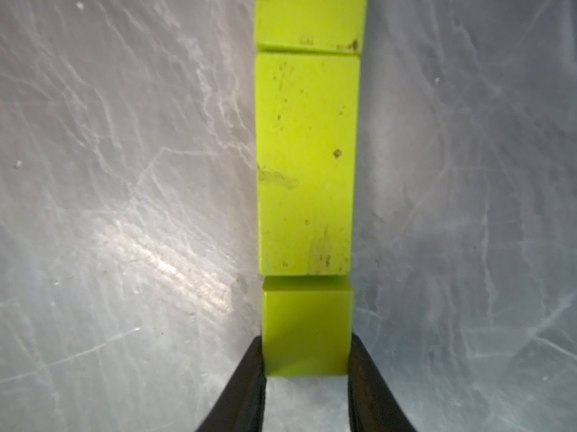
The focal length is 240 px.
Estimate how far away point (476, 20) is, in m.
0.081
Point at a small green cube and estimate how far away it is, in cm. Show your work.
Pixel: (308, 329)
Edge pixels: (307, 277), (307, 376)
Span in pixels = 376 - 277 = 99 px
Real span ≈ 3.3 cm
Depth = focal length × real span / span in pixels = 240 × 3.3 / 99 = 8.0 cm
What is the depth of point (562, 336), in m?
0.103
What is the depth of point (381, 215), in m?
0.091
